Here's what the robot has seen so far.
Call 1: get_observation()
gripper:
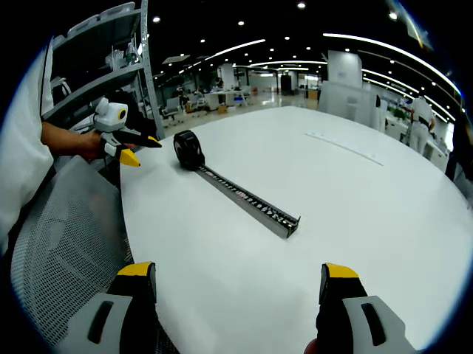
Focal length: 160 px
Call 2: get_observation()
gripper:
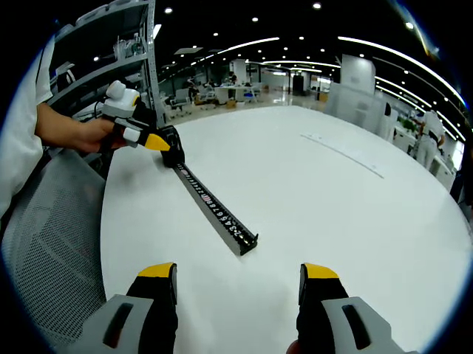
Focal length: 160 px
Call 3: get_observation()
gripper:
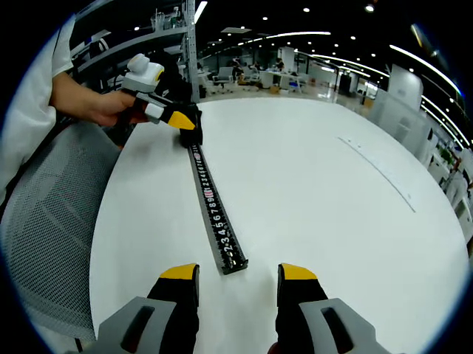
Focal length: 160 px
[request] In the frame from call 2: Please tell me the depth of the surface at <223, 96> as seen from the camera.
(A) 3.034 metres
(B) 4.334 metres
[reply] B
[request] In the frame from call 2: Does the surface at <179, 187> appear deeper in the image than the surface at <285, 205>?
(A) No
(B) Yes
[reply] B
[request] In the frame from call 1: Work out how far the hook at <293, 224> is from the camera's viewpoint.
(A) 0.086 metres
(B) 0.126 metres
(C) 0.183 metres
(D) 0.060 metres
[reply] C
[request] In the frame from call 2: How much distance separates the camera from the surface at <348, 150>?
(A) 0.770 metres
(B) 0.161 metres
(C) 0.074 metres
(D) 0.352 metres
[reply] D
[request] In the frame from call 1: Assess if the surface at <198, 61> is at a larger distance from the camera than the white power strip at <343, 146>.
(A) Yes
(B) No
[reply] A
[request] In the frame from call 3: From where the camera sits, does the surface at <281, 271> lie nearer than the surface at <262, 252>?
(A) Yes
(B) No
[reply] A
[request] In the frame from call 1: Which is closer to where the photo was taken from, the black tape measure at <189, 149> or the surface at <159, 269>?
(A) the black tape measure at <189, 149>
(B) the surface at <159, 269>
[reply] B
